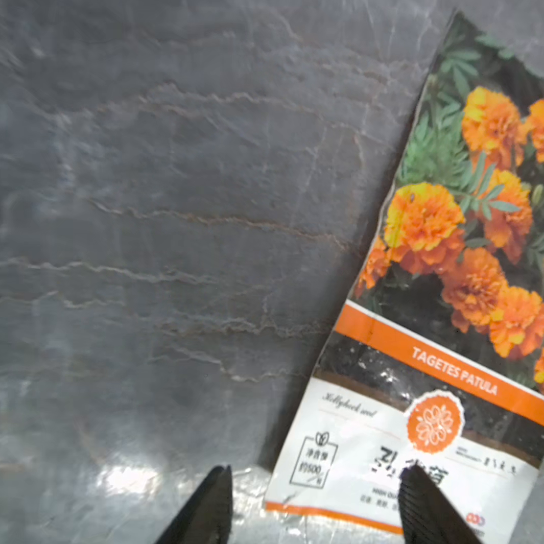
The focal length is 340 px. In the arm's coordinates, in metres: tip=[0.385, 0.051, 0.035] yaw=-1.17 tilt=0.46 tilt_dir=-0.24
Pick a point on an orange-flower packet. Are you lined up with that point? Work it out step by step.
Orange-flower packet: pixel (479, 308)
Where the gripper would land: (294, 431)
Gap right in the picture ≈ 0.074 m
Gap up in the picture ≈ 0.036 m
Picture right, in the arm's axes = (cos(yaw), sin(yaw)) = (cos(-1.17), sin(-1.17)) = (0.390, -0.921)
Picture up, in the arm's axes = (-sin(yaw), cos(yaw)) = (0.921, 0.390)
Move = gap right · picture right + gap up · picture up = 0.074 · (0.390, -0.921) + 0.036 · (0.921, 0.390) = (0.062, -0.054) m
Target = tip + move = (0.385, 0.051) + (0.062, -0.054) = (0.447, -0.003) m
Distance to move = √(0.062² + (-0.054)²) = 0.082 m
Lined up (within 0.02 m)? 0.082 ≥ 0.02, so no
